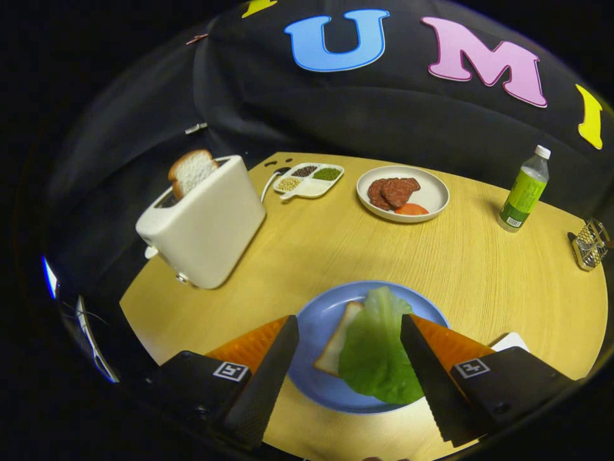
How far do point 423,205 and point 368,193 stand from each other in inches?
4.93

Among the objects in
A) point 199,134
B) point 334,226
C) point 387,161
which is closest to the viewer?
point 334,226

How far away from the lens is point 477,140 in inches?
14.67

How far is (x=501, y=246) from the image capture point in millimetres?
266

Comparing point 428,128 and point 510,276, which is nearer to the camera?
point 510,276

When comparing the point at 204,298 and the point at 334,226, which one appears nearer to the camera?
the point at 204,298

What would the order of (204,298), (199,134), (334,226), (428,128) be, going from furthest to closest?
(199,134) → (428,128) → (334,226) → (204,298)

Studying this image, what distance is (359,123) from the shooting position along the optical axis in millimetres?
539

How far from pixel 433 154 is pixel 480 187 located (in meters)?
0.174

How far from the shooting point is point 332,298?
257 mm

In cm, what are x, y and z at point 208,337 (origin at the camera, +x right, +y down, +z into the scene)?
(-16.4, 18.1, 25.7)

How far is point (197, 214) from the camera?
0.883ft

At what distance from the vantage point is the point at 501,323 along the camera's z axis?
0.559 ft

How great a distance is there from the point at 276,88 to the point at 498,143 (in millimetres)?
719

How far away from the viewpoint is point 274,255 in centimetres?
36.3

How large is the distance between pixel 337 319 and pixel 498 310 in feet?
0.796

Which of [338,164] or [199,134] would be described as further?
[199,134]

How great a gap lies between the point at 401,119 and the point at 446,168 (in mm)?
213

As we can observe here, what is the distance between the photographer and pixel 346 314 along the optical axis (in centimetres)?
23.2

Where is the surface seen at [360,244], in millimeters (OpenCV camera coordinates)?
(90, 28, 345)

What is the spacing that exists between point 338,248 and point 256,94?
0.719 m

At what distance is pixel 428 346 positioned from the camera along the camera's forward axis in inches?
3.28

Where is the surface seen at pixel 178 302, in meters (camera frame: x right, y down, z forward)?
(-0.249, 0.145, 0.317)
